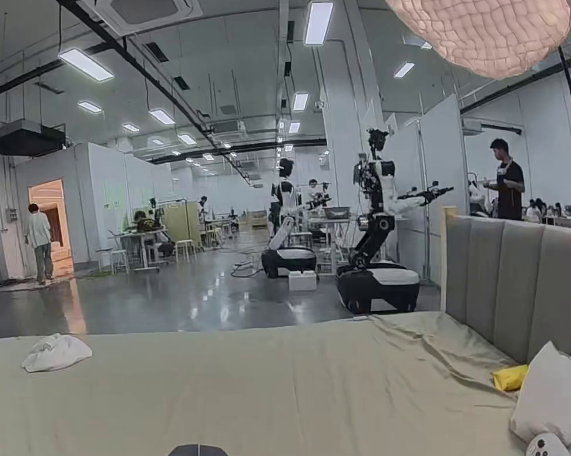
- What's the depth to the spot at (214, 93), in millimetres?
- 8178 millimetres
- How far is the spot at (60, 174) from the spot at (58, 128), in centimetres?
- 117.2 centimetres
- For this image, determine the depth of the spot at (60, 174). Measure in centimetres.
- 651.9 centimetres
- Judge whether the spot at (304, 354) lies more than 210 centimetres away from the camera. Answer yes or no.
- No
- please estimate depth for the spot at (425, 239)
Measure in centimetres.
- 360.3 centimetres
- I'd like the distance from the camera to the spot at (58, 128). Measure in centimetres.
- 653.3 centimetres
